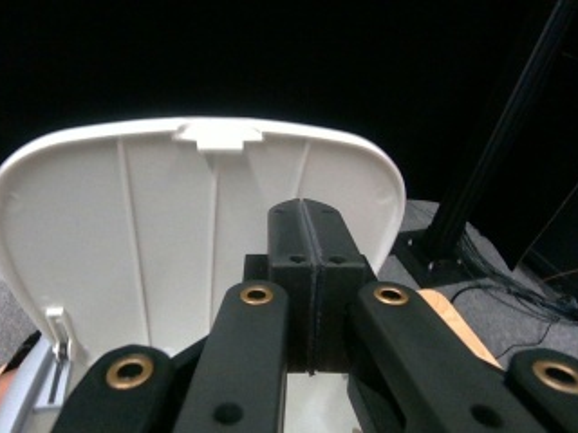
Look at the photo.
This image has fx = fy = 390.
<question>Compute the depth of the lid at (x=150, y=235) in camera coordinates. Answer in a sentence.</question>
<answer>The range from the camera to the lid at (x=150, y=235) is 0.159 metres.</answer>
<question>depth of pixel (x=139, y=287)
Answer in a sentence.</question>
<answer>The distance from the camera to pixel (x=139, y=287) comes out to 0.177 metres.</answer>
<question>I'd like the distance from the camera to pixel (x=472, y=304). Tell me briefly.</question>
<answer>Pixel (x=472, y=304) has a depth from the camera of 1.468 metres.</answer>
<question>Tell me the distance between pixel (x=403, y=40) and the lid at (x=150, y=235). Answer in a sentence.</question>
<answer>The estimated distance from the lid at (x=150, y=235) to pixel (x=403, y=40) is 1.211 metres.</answer>
<question>Camera-to-pixel (x=403, y=40) range? Answer in a sentence.</question>
<answer>From the viewpoint of this photo, pixel (x=403, y=40) is 1.177 metres away.</answer>
<question>Distance of pixel (x=22, y=226) from the lens? Answer in a sentence.</question>
<answer>Seen from the camera, pixel (x=22, y=226) lies at a depth of 0.140 metres.</answer>
<question>Would you say pixel (x=293, y=80) is behind pixel (x=93, y=183), depth-wise, from the camera's view? True or false?</question>
<answer>True</answer>
